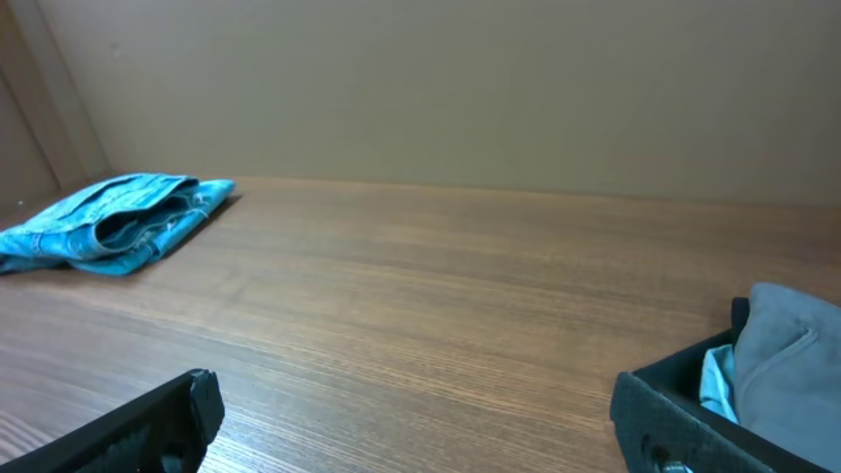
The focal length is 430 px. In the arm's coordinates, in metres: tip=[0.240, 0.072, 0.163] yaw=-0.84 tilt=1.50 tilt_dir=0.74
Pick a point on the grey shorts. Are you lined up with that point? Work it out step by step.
Grey shorts: at (789, 334)
Spot straight below the gripper: below the picture
Error right in the picture ≈ 0.234 m
Error up in the picture ≈ 0.149 m
Picture right, in the arm's axes = (cos(yaw), sin(yaw)) = (cos(-0.84), sin(-0.84)) = (0.667, -0.745)
Picture up, in the arm's axes = (-sin(yaw), cos(yaw)) = (0.745, 0.667)
Move = error right × picture right + error up × picture up = 0.234 × (0.667, -0.745) + 0.149 × (0.745, 0.667) = (0.267, -0.075) m
New position = tip + move = (0.240, 0.072) + (0.267, -0.075) = (0.507, -0.003) m
Length of the move = √(0.267² + (-0.075)²) = 0.277 m
Lined up (within 0.02 m)? 0.277 ≥ 0.02, so no
